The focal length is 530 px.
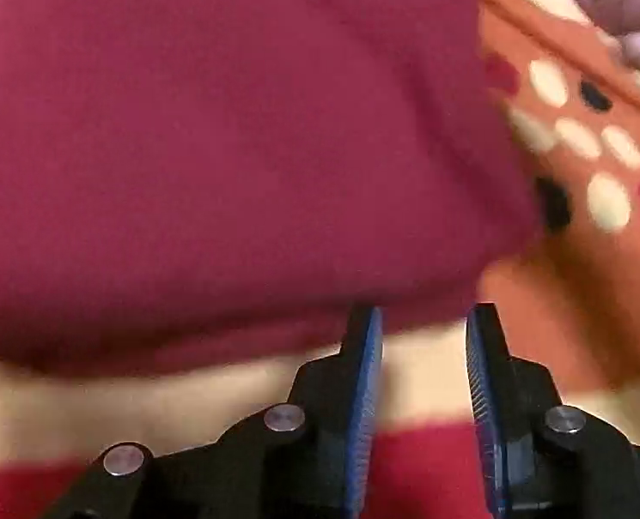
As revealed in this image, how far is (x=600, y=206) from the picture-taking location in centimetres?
28.3

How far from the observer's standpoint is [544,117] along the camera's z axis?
1.036 ft

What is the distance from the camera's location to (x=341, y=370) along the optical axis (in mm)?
100

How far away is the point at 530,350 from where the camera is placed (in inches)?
8.58

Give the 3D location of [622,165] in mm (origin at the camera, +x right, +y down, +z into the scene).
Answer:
(200, -60, 308)

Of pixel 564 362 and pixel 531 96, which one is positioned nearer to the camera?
pixel 564 362

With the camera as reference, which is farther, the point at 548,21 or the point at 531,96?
the point at 548,21

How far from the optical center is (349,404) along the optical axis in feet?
0.294

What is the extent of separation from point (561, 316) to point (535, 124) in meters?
0.134

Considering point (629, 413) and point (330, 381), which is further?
point (629, 413)

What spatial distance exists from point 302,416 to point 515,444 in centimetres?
3.4

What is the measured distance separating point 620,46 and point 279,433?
0.512ft

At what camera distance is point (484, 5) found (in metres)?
0.340

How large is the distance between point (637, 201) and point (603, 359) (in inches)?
4.68

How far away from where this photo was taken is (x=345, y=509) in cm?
7.2

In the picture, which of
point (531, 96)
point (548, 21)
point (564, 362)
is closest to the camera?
point (564, 362)

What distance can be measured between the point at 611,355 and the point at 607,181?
0.388 feet

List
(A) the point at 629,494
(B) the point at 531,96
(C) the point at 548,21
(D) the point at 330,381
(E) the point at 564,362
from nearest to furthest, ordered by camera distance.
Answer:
(A) the point at 629,494 < (D) the point at 330,381 < (E) the point at 564,362 < (B) the point at 531,96 < (C) the point at 548,21

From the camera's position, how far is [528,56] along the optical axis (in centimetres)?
33.6

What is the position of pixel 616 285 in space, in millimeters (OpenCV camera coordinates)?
(161, 18, 259)

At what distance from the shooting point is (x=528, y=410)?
0.271 feet

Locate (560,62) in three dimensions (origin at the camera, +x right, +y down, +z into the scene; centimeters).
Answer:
(17.8, -14.8, 34.8)

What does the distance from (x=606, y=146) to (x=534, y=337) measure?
0.174 m
